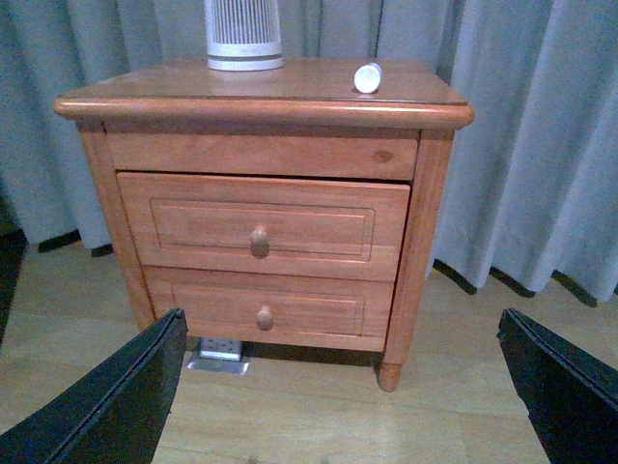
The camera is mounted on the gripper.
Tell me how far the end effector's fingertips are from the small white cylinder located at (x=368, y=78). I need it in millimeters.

around 394 mm

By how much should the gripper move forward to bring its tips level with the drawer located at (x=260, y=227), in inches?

around 14.6 in

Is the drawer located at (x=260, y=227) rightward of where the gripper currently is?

no

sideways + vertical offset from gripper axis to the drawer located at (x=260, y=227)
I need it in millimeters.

left by 74 mm, down by 175 mm

